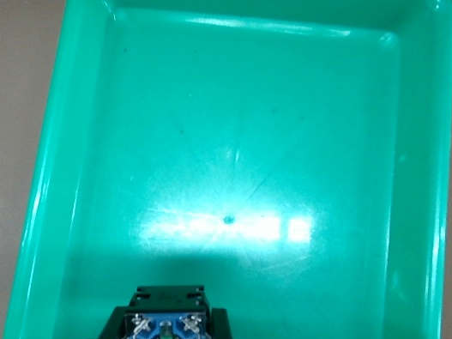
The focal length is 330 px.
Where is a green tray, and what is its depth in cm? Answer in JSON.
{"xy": [250, 149], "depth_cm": 22.9}
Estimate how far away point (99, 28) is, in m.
0.239
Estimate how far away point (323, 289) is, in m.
0.215
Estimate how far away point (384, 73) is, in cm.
23.1
